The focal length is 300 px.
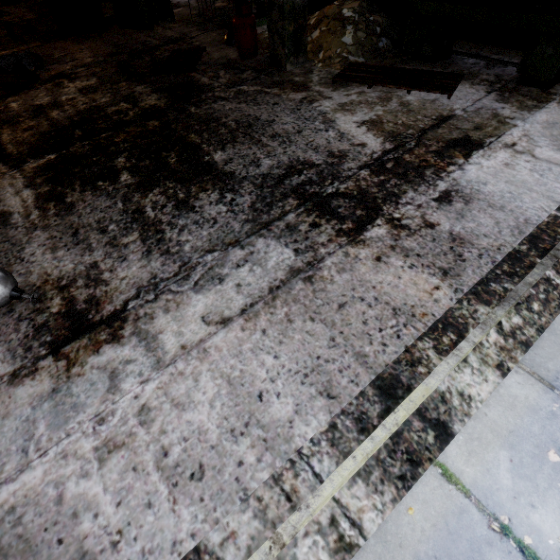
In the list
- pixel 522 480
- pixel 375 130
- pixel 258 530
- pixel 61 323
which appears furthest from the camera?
pixel 375 130

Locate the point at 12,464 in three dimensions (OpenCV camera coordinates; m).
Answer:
(-1.79, 1.24, 1.99)

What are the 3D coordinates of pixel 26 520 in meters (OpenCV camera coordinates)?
(-1.53, 1.46, 1.79)

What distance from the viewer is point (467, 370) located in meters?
2.20

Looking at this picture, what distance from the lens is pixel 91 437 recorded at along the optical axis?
2063 millimetres

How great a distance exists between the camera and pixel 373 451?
74.1 inches

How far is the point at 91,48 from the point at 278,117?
23.5ft

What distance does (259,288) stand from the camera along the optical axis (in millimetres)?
2751

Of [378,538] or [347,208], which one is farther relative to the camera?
[347,208]

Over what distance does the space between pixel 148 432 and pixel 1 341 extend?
1.70m

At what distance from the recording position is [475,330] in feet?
7.65

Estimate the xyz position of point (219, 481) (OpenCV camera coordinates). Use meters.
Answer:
(-0.37, 1.25, 1.85)

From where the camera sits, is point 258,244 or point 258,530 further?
point 258,244

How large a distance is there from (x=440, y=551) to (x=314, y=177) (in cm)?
349

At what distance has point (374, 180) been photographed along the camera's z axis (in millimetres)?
3626

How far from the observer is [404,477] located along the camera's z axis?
1869 mm

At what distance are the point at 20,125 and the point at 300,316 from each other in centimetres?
646

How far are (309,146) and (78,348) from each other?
3.64m

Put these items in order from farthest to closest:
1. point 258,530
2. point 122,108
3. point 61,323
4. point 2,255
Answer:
point 122,108 → point 2,255 → point 61,323 → point 258,530

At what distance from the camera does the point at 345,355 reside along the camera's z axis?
90.7 inches

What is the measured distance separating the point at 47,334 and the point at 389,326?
2.91m

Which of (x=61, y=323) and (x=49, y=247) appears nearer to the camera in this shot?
(x=61, y=323)

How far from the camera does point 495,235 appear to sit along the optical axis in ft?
9.66
